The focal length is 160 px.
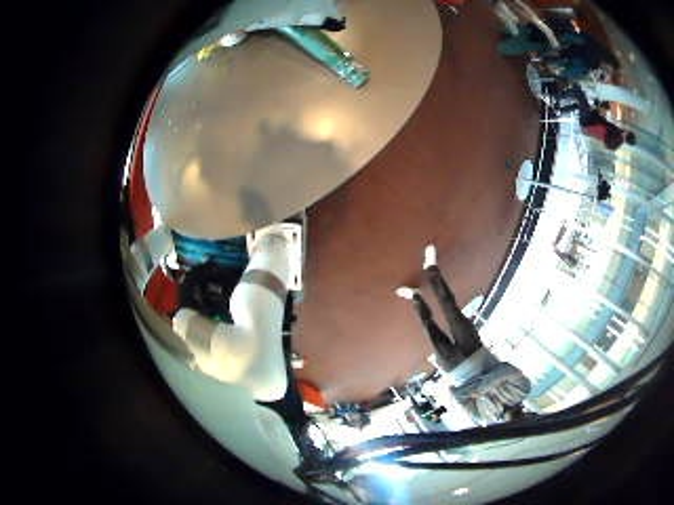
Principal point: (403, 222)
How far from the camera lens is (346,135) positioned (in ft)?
0.804

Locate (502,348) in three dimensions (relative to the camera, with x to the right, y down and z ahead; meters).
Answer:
(1.716, 2.221, 2.002)

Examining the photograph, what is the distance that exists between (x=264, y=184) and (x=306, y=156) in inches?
3.54

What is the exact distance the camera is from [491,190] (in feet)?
5.312

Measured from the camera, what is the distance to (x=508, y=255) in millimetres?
2288

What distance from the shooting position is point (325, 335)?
1.266 m

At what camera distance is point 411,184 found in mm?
1179

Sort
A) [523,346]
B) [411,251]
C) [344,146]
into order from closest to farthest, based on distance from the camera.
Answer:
[344,146] < [411,251] < [523,346]

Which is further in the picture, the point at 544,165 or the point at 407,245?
the point at 544,165

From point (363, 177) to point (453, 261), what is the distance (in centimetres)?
131.8

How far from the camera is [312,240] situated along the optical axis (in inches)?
38.73

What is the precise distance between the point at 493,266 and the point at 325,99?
2.705 metres

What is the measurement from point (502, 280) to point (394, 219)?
2317 mm

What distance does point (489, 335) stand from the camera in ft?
7.640

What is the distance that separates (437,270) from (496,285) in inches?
68.51

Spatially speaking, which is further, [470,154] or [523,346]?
[523,346]

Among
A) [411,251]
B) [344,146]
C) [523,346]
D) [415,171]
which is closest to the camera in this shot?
[344,146]

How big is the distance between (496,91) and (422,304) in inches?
91.89

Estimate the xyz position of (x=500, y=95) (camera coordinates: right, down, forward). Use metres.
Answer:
(1.049, -1.397, 1.255)

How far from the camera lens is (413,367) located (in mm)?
2424

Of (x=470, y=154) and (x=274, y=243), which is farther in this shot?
(x=470, y=154)

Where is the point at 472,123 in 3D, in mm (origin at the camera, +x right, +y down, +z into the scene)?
(623, -912, 1229)

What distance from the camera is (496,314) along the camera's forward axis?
2.364 metres
